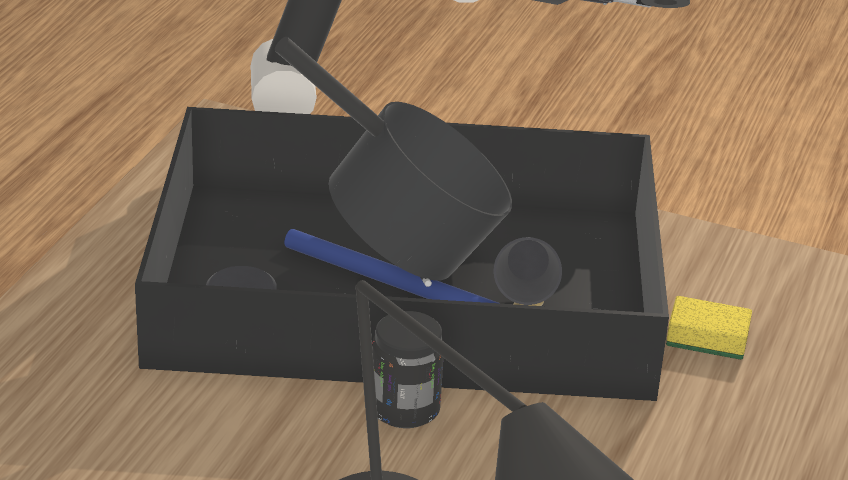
Question: what depth is the pot at <402, 192> at
Report lengths in metres. Just the number.
Answer: 2.25

Question: I want to know how far the pot at <402, 192> is from the cup at <527, 271>. Report lengths in metres. Just the number.
Answer: 0.20

Question: How far from the camera would you say the sponge at <709, 327> is in metres? Just the number.
Answer: 2.27

Question: What depth does the camera see the cup at <527, 271> at in metres? Just the number.
Answer: 2.35

Question: Could you check which is nearer to the camera, the spot at pixel <279, 257> or the jar at <406, 373>?
Answer: jar at <406, 373>

Question: What's the distance between the spot at pixel <361, 275> and the spot at pixel <658, 177> in metres? Just the number.
Answer: 2.10

Question: camera to the spot at pixel <136, 43> distance pls
Report lengths in metres. Just the number.
Answer: 4.80

Question: Tell me the distance from the camera to the spot at pixel <658, 177>. Report lengths in metres. Just the number.
Answer: 4.38

